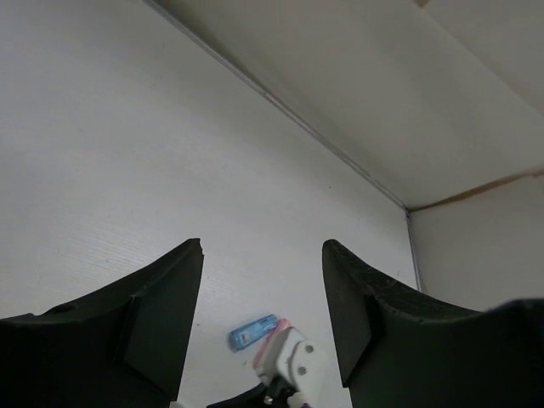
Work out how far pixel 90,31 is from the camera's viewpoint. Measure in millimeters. Maybe 461 millimeters.
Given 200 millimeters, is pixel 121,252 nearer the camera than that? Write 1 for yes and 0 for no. 0
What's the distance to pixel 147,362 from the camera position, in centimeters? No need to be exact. The camera is 8 centimeters from pixel 147,362.
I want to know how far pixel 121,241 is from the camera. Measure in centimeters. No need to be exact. Close to 39 centimeters.
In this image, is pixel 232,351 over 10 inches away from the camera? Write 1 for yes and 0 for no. 1
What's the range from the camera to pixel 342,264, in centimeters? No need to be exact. Looks like 11 centimeters.
